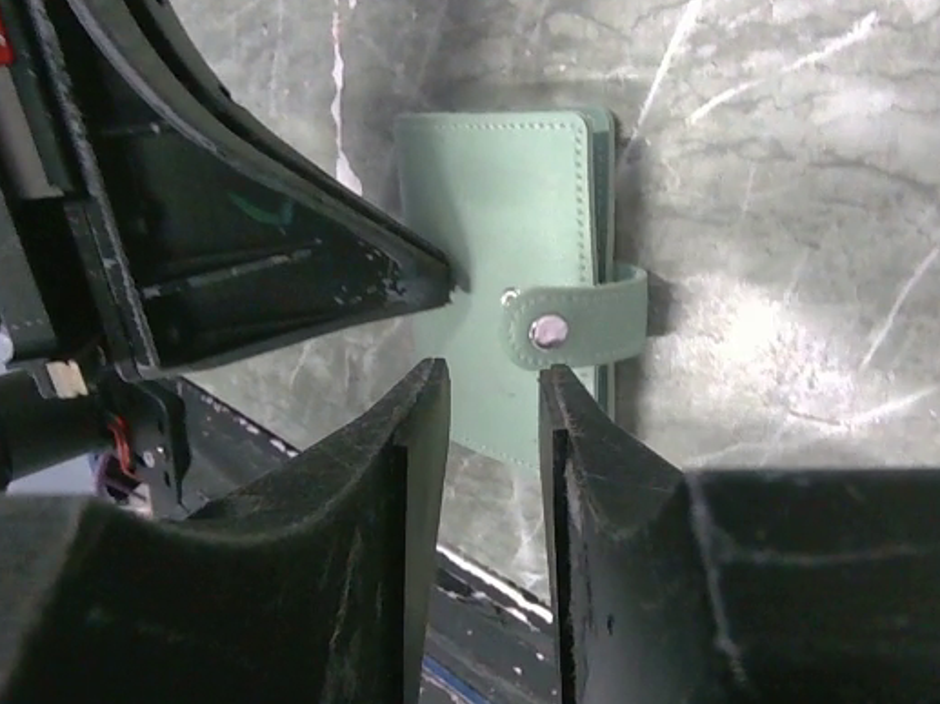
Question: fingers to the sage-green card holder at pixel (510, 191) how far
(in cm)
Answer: 6.1 centimetres.

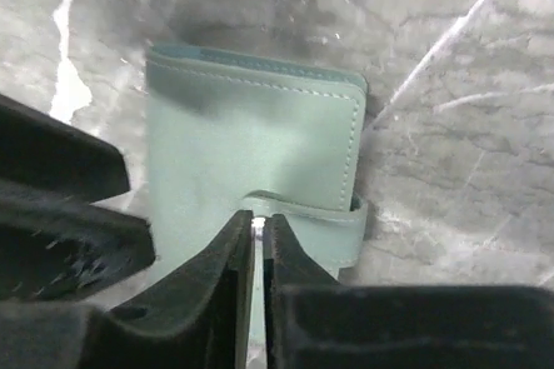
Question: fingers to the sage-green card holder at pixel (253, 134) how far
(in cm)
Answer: 2.7 centimetres.

